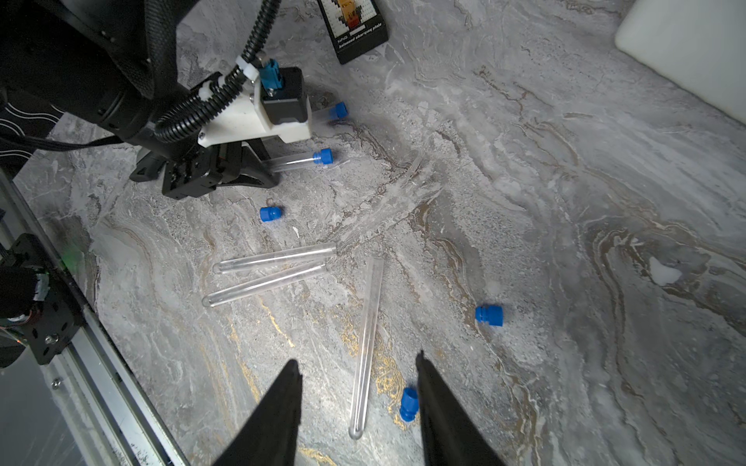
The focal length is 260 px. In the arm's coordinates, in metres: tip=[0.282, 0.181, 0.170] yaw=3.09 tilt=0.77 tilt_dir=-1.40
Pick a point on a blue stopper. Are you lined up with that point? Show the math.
Blue stopper: pixel (410, 403)
Where the gripper would land if lowered vertically: (397, 337)
Error right in the image ≈ 0.010 m
Error up in the image ≈ -0.048 m
Image right, in the arm's axes = (cos(yaw), sin(yaw)) = (cos(3.09), sin(3.09)) = (-0.999, 0.052)
Image up, in the arm's axes = (-sin(yaw), cos(yaw)) = (-0.052, -0.999)
Move = error right · image right + error up · image up = 0.010 · (-0.999, 0.052) + (-0.048) · (-0.052, -0.999) = (-0.007, 0.048) m
New position = tip + move = (0.282, 0.181) + (-0.007, 0.048) = (0.275, 0.229) m
Distance to move = √((-0.007)² + 0.048²) = 0.049 m
Lined up (within 0.02 m)? 0.049 ≥ 0.02, so no
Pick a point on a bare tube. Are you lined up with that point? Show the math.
Bare tube: pixel (319, 251)
Where the gripper would land if lowered vertically: (397, 337)
Error right in the image ≈ -0.081 m
Error up in the image ≈ 0.079 m
Image right, in the arm's axes = (cos(yaw), sin(yaw)) = (cos(3.09), sin(3.09)) = (-0.999, 0.052)
Image up, in the arm's axes = (-sin(yaw), cos(yaw)) = (-0.052, -0.999)
Move = error right · image right + error up · image up = -0.081 · (-0.999, 0.052) + 0.079 · (-0.052, -0.999) = (0.077, -0.083) m
New position = tip + move = (0.282, 0.181) + (0.077, -0.083) = (0.359, 0.098) m
Distance to move = √(0.077² + (-0.083)²) = 0.113 m
Lined up (within 0.02 m)? 0.113 ≥ 0.02, so no
